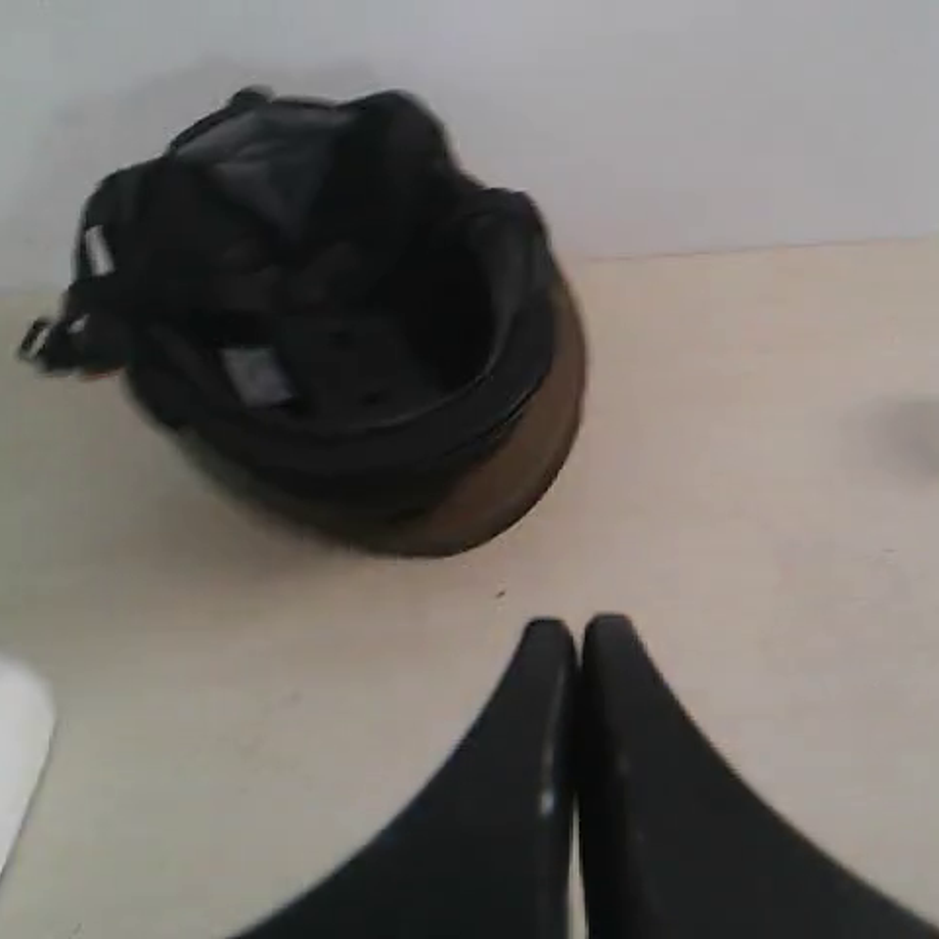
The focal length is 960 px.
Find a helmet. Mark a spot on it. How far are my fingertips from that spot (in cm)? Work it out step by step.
Where the fingertips would meet: pixel (578, 685), depth: about 12.0 cm
Helmet: pixel (333, 323), depth: about 59.7 cm
Ahead = object depth - fingertip depth = 59.7 - 12.0 = 47.7 cm
Right of the fingertips: about -15.4 cm
Down from the fingertips: about -9.7 cm
Distance = sqrt(ahead^2 + right^2 + down^2) = sqrt(47.7^2 + (-15.4)^2 + (-9.7)^2) = 51.1 cm
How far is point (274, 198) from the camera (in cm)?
56.7
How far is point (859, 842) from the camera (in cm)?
41.5
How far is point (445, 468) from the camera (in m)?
0.448
